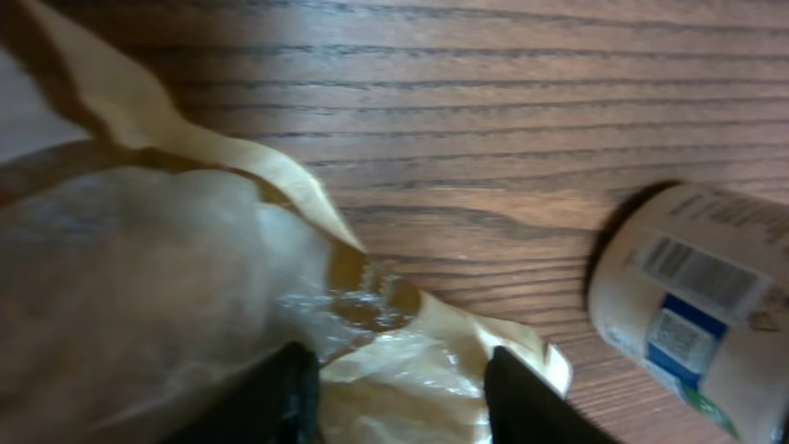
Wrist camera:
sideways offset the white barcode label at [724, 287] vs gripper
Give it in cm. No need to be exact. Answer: 9 cm right
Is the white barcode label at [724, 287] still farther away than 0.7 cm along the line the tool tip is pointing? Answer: yep
